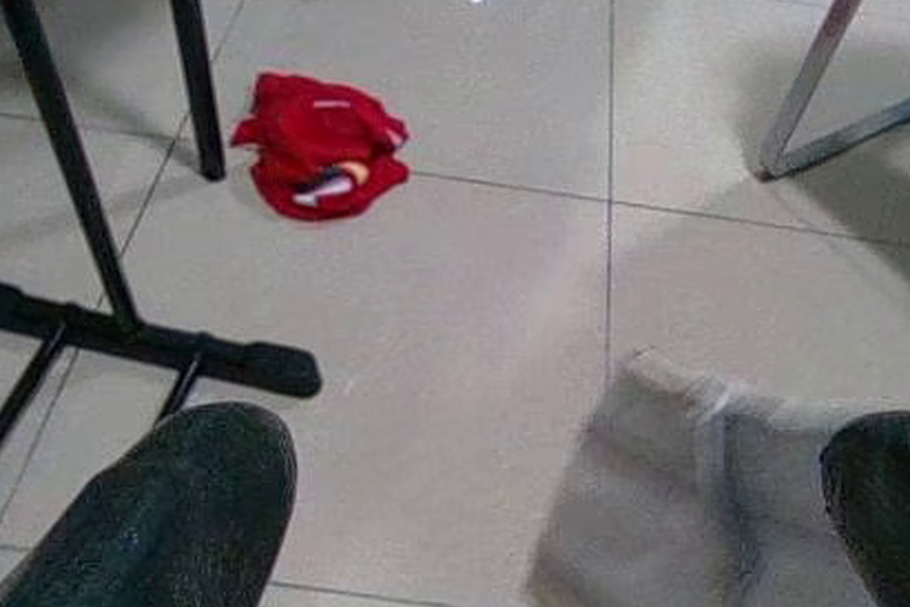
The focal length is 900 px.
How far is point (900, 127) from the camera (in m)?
1.269
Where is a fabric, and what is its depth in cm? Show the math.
Location: (326, 138)
Endpoints: (236, 134), (407, 170)
Span in pixels = √((407 - 236)² + (170 - 134)²) = 175 px
Real span ≈ 21.8 cm
Depth = focal length · real span / span in pixels = 900 · 21.8 / 175 = 112.1 cm
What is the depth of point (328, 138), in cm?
107.8
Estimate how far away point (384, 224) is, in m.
1.070
